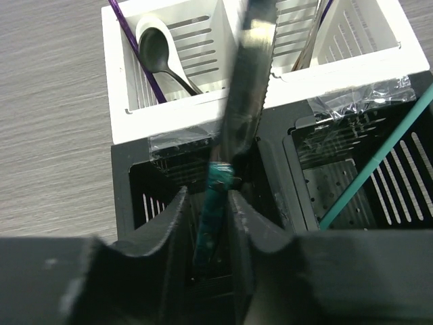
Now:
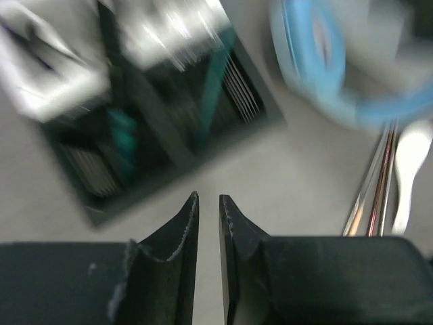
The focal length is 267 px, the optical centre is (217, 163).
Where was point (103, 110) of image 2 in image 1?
[197, 147]
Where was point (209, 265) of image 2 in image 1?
out of view
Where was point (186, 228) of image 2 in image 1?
on the gripper
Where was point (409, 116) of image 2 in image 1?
out of view
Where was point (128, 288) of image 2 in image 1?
on the gripper
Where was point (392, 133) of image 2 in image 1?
out of view
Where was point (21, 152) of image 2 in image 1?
[85, 173]
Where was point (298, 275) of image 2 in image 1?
on the gripper
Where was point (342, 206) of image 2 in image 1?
out of view
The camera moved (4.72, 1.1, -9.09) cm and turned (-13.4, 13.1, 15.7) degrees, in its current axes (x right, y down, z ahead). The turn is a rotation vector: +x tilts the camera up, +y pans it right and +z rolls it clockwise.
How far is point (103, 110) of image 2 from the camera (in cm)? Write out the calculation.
Match in image 1: (197, 147)
Lens distortion: small
With the camera's turn undone = (197, 147) rotated by (13.4, -13.1, -15.7) degrees = (119, 96)
Disparity in x = 119 − 103 = 16 px
Pixels from centre = 119 − 217 = -98 px
Depth = (focal length × move right − pixels from centre × move ahead) ÷ disparity = (267 × 4.72 − (-98) × (-9.09)) ÷ 16 = (1260.24 − 890.82) ÷ 16 = 369.42 ÷ 16 = 23.1 cm
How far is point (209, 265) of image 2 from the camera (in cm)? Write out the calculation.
Match in image 1: out of view, so can't triangulate
Estimated depth ≈ 35.4 cm
